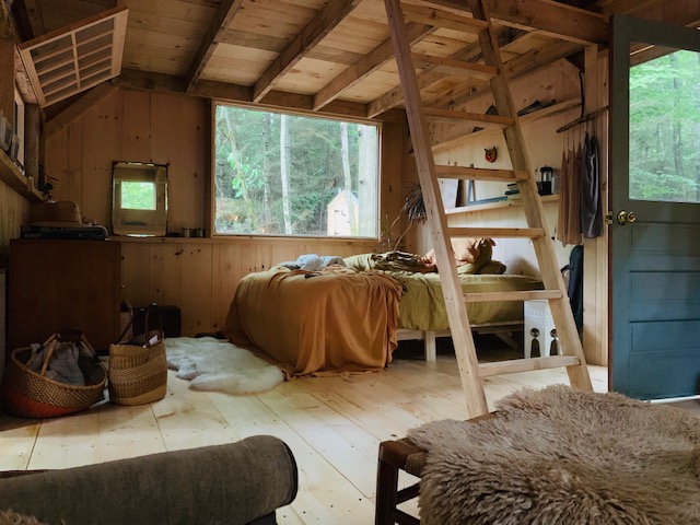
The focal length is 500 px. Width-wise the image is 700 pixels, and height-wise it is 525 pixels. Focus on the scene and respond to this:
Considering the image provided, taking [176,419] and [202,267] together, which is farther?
[202,267]

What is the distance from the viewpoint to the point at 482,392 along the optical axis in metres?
2.09

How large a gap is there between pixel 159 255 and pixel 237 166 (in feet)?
4.22

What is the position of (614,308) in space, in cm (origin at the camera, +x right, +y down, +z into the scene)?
(135, 24, 255)

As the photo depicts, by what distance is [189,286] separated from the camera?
511cm

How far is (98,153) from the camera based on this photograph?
4852mm

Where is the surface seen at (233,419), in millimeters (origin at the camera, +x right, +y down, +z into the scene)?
(-560, 755, 2398)

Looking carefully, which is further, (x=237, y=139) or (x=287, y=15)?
(x=237, y=139)

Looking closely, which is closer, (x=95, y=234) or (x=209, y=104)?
(x=95, y=234)

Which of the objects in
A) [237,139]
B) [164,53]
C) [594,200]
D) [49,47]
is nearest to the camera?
[49,47]

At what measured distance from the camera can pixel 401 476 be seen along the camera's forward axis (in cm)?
174

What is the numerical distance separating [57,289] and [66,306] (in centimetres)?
11

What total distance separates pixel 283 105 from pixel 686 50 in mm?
3776

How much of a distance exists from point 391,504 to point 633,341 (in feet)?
6.96

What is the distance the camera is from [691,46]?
2.72m

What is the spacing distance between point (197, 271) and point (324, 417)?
3.12m

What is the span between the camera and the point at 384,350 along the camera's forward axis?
3.52 meters

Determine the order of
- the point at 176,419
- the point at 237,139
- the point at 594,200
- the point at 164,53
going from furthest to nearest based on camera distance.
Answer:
the point at 237,139
the point at 164,53
the point at 594,200
the point at 176,419

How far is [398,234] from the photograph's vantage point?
241 inches

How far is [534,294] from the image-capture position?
2.35m

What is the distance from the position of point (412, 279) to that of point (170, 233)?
8.69 feet

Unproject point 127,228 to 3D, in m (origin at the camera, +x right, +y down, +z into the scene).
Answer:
(-2.18, -0.34, 4.88)

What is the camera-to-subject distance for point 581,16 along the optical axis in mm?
3523
